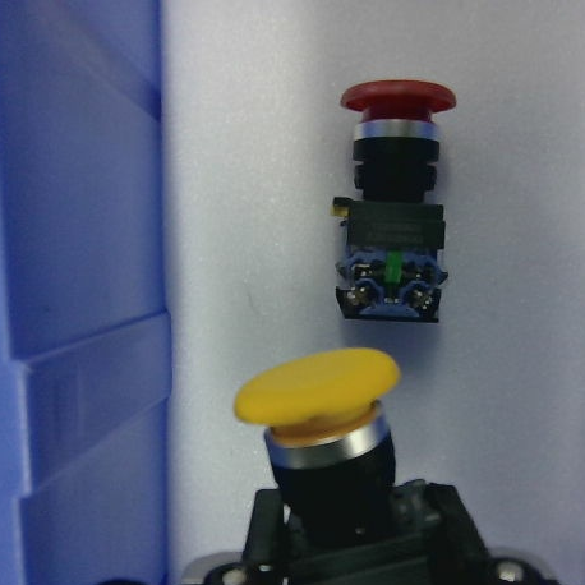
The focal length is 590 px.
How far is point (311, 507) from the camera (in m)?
0.134
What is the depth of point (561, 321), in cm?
22.8
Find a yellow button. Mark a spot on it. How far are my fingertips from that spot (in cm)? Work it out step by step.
Where the fingertips would meet: at (363, 521), depth: about 16.0 cm
Yellow button: at (318, 392), depth: about 13.7 cm
Ahead = object depth - fingertip depth = 13.7 - 16.0 = -2.3 cm
Right of the fingertips: about -1.2 cm
Down from the fingertips: about -3.8 cm
Total distance = sqrt(ahead^2 + right^2 + down^2) = sqrt((-2.3)^2 + (-1.2)^2 + (-3.8)^2) = 4.6 cm
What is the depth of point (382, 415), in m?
0.142
